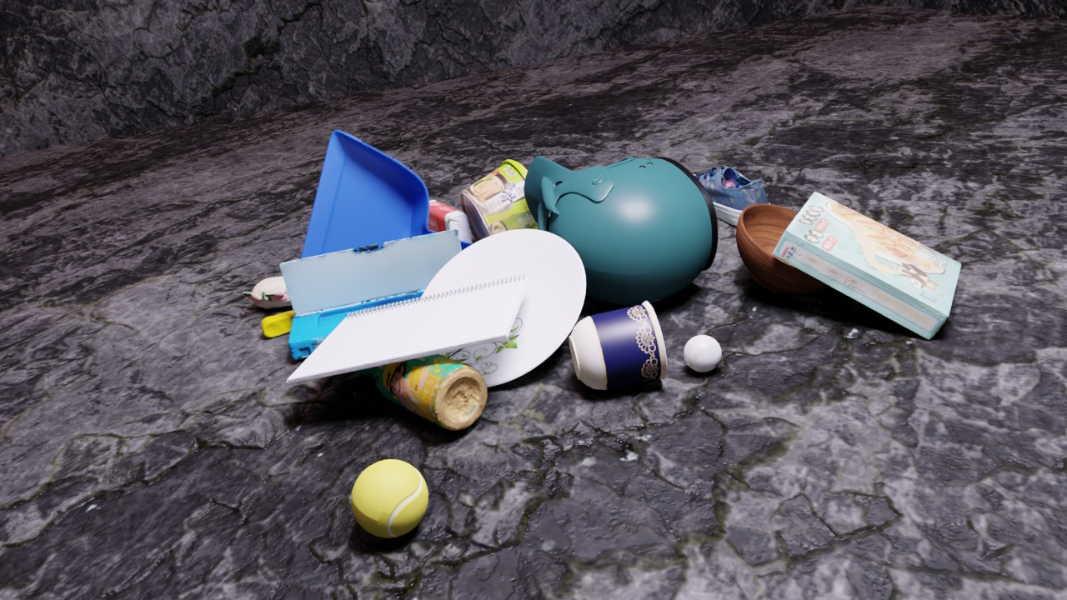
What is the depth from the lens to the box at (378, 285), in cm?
100.0
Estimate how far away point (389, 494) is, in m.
0.625
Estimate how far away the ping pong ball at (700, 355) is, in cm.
82.9
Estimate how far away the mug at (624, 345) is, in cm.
83.2
